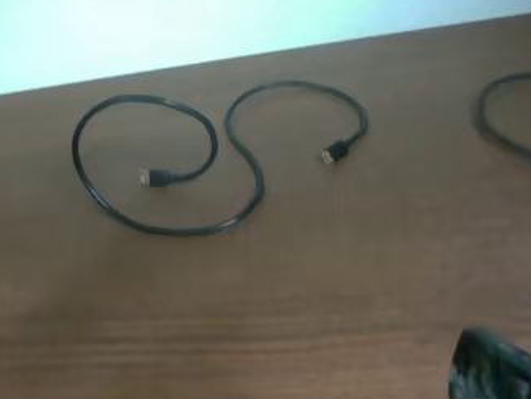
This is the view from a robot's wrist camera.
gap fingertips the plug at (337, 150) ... 41 cm
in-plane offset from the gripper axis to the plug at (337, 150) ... right 13 cm, then down 12 cm
